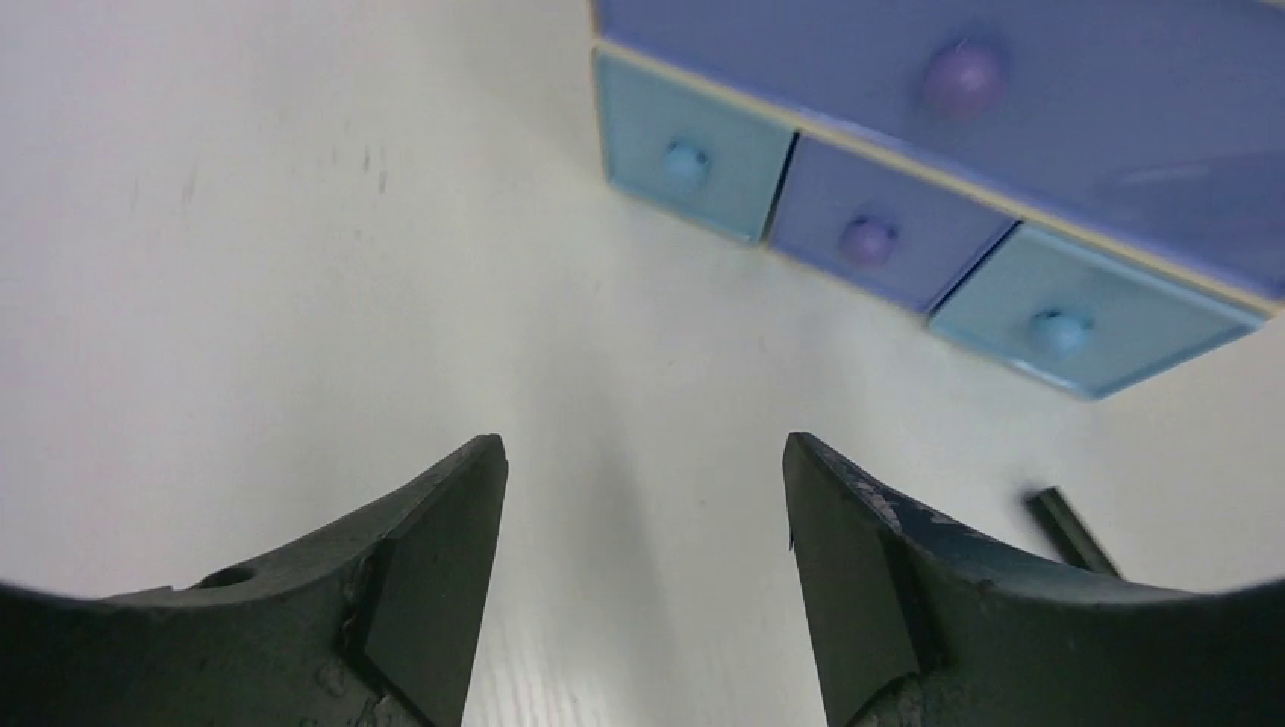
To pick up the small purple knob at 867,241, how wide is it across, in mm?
19
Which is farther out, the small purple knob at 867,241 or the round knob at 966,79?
small purple knob
